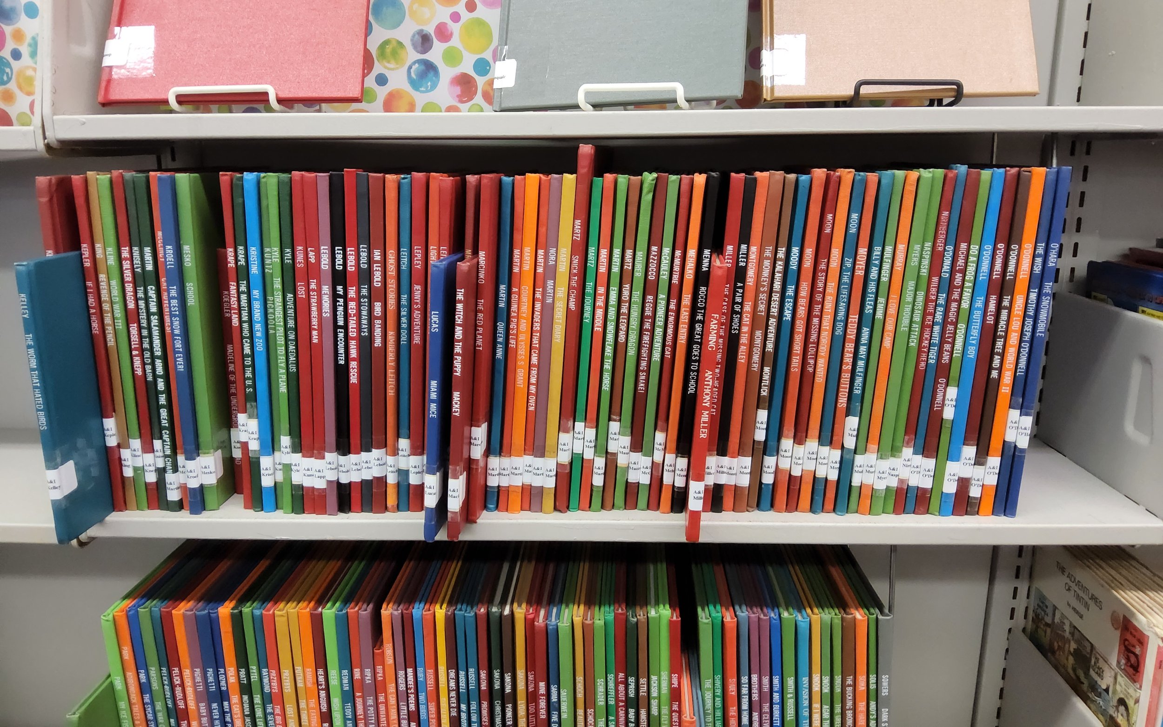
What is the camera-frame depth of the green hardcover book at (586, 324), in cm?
77.5
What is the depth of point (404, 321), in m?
0.771
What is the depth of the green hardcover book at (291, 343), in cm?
78.0
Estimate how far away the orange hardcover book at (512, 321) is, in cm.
77.9
